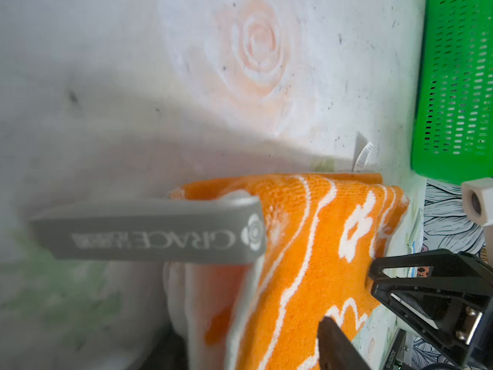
Would the green basket located at (476, 10) mostly fit inside a crop of the image's left half?
no
Was the camera aimed too far right to have the green basket located at (476, 10) centred?
no
